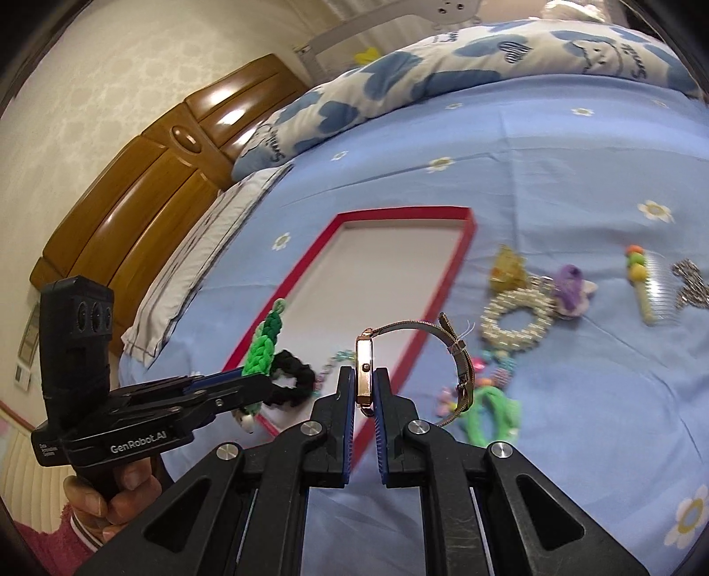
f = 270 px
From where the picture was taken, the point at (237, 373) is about 182 millimetres away.
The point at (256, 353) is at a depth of 186 millimetres.
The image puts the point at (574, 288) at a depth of 168 millimetres.
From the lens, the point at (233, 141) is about 1038 millimetres away.
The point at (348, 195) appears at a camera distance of 476 millimetres.
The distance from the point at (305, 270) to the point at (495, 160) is 326 millimetres.
